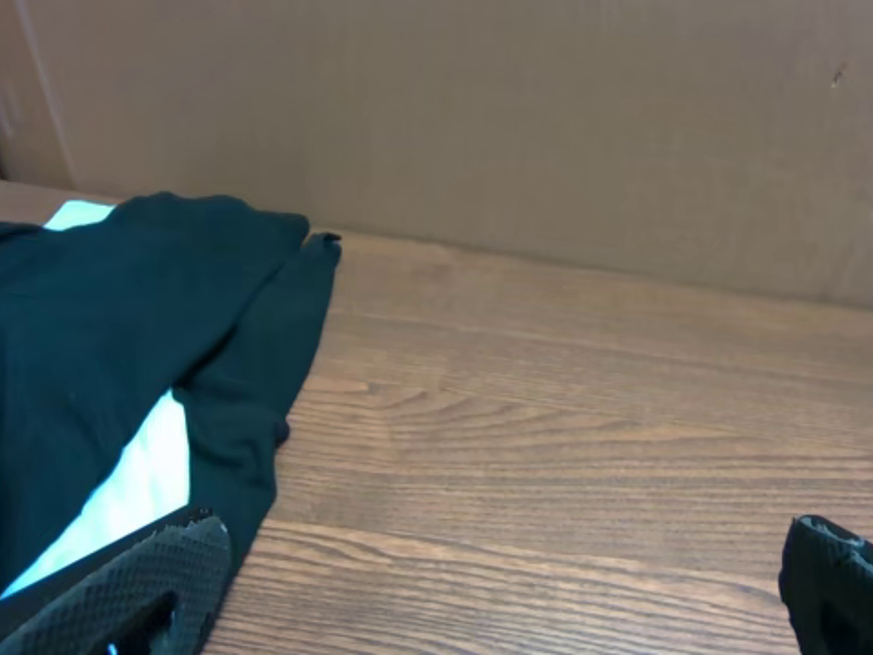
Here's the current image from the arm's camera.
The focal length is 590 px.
Q1. Would the gripper still be short of the black garment @ 86,315 after advancing 0.4 metres in the direction it points? (yes/no)
A1. no

